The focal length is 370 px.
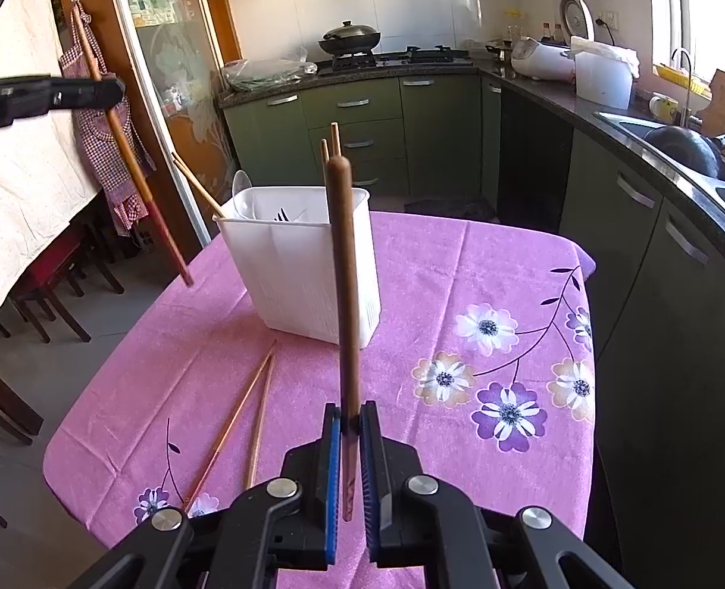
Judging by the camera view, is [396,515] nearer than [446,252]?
Yes

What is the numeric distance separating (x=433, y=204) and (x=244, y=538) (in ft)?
6.626

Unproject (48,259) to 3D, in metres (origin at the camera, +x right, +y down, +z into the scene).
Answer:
(-1.554, -0.222, 1.329)

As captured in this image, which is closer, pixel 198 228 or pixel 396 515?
pixel 396 515

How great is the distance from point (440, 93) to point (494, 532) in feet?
6.042

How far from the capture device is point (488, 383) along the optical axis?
0.334 m

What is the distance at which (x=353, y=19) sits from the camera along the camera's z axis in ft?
5.599

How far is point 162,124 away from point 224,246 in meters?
0.887

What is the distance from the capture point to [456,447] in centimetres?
29.0

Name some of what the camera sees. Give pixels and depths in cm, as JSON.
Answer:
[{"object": "table", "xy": [466, 269], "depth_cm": 46.3}, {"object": "pink flowered cloth", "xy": [496, 471], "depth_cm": 26.7}, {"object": "white caddy", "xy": [300, 269], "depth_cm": 32.7}]

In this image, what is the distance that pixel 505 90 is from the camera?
123.1 centimetres

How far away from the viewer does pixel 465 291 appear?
43.2 centimetres

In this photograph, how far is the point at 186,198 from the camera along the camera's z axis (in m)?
1.297

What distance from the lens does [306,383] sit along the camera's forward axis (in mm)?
362

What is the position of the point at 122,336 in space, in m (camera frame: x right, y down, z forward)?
(-1.198, 0.188, 1.545)

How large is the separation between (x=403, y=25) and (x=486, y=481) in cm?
229.0

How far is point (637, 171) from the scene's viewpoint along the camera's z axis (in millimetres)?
573

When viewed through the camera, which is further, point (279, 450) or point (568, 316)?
point (568, 316)
